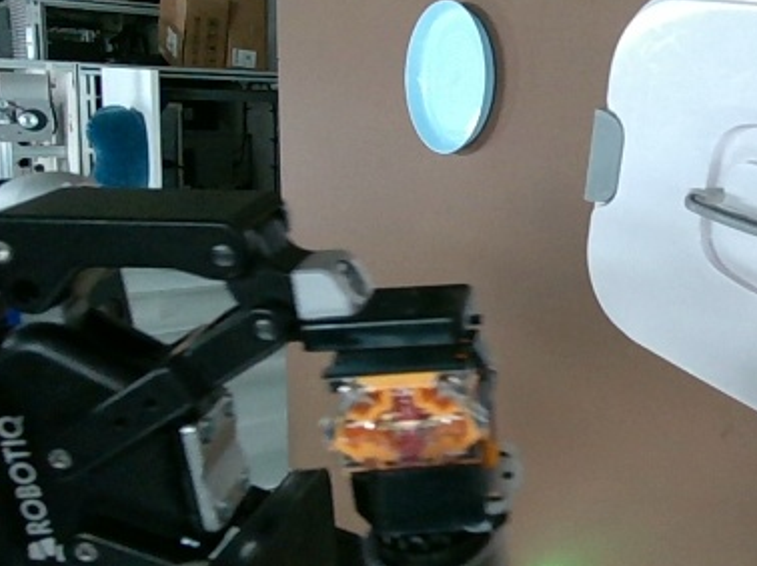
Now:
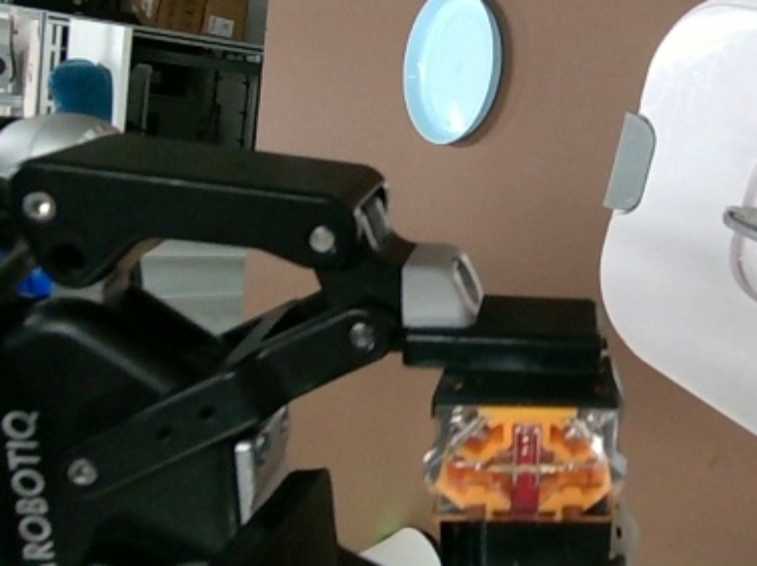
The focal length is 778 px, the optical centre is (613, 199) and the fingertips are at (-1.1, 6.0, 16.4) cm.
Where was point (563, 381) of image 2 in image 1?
[432, 352]
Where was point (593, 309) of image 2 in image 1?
[466, 290]
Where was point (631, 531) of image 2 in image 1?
[517, 472]
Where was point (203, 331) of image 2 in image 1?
[154, 340]
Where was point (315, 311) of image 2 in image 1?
[231, 313]
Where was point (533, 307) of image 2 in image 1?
[412, 293]
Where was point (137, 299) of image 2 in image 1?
[94, 318]
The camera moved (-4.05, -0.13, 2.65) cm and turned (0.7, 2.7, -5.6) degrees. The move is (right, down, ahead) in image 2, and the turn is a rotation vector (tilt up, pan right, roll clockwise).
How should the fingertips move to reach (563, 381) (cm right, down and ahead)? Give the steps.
Same point in image 1: (432, 352)
Lens distortion: small
Without the rotation = (432, 352) rotated by (-0.7, -2.7, 5.6) degrees = (378, 343)
Shift in x = 378 - 563 = -185 px
Pixels from centre = 378 - 613 = -235 px
Depth = (focal length * move right - pixels from centre * move ahead) / shift = (778 * (-4.05) - (-235) * 2.65) / (-185) = (-3150.9 - (-622.75)) / (-185) = -2528.15 / (-185) = 13.7 cm
Right of the camera = (x - centre x) * depth / focal length = (563 - 613) * 13.7 / 778 = -0.9 cm
Down from the camera = (y - centre y) * depth / focal length = (381 - 199) * 13.7 / 778 = 3.2 cm
Offset = (right, down, depth) - fingertips = (-0.9, 3.2, 13.7) - (-1.1, 6.0, 16.4) = (0.2, -2.8, -2.7) cm
Is that point where the fingertips would close? no
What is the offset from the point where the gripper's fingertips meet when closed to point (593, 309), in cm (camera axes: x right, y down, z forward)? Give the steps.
Same point in image 1: (466, 290)
Lens distortion: small
Without the rotation = (466, 290) rotated by (-0.7, -2.7, 5.6) degrees = (419, 284)
Shift in x = 419 - 593 = -174 px
Pixels from centre = 419 - 613 = -194 px
Depth = (focal length * move right - pixels from centre * move ahead) / shift = (778 * (-4.05) - (-194) * 2.65) / (-174) = (-3150.9 - (-514.1)) / (-174) = -2636.8 / (-174) = 15.2 cm
Right of the camera = (x - centre x) * depth / focal length = (593 - 613) * 15.2 / 778 = -0.4 cm
Down from the camera = (y - centre y) * depth / focal length = (309 - 199) * 15.2 / 778 = 2.1 cm
Offset = (right, down, depth) - fingertips = (-0.4, 2.1, 15.2) - (-1.1, 6.0, 16.4) = (0.7, -3.9, -1.2) cm
Is that point where the fingertips would close? no
